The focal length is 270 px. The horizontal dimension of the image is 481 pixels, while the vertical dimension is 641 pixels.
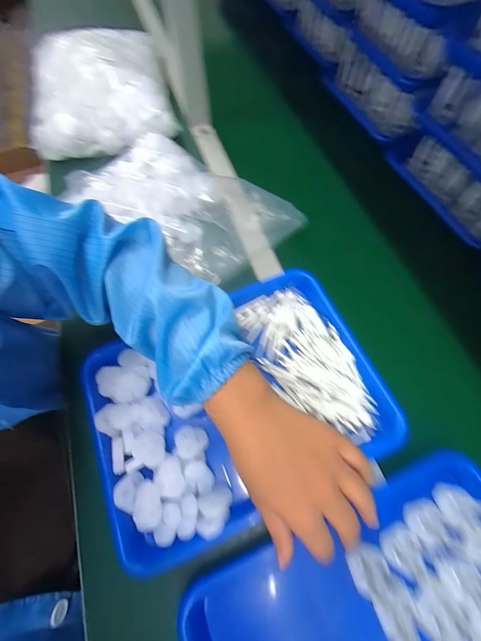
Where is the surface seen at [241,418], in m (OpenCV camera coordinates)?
(0.001, 0.084, 0.232)

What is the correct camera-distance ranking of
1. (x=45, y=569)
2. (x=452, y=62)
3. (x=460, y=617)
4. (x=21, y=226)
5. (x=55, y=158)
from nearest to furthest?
1. (x=21, y=226)
2. (x=460, y=617)
3. (x=45, y=569)
4. (x=452, y=62)
5. (x=55, y=158)

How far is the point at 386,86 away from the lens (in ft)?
1.72

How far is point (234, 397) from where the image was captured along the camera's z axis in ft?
0.77

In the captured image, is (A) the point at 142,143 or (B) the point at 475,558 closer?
(B) the point at 475,558

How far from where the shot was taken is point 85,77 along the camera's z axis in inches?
19.29

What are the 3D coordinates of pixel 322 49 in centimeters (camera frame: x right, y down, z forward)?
(18.5, -60.9, 60.9)

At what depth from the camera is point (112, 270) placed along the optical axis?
9.62 inches

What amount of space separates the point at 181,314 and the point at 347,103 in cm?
65.8

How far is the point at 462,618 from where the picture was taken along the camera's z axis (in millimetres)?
243

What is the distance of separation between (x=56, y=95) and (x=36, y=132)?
90 mm

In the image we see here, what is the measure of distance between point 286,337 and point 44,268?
0.27 m

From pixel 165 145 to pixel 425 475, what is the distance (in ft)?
1.97

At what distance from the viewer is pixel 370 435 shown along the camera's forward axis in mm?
309

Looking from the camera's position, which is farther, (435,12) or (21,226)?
(435,12)

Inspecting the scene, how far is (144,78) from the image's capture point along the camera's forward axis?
1.595 ft

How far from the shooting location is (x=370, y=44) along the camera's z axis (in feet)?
1.65

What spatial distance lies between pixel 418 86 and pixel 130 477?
0.71m

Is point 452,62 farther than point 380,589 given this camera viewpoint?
Yes

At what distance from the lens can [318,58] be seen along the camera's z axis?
651 millimetres

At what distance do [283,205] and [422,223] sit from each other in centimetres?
26.9

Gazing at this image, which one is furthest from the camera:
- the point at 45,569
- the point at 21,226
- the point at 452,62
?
the point at 452,62

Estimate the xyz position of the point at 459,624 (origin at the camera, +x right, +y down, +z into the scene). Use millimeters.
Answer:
(195, 271, 242)
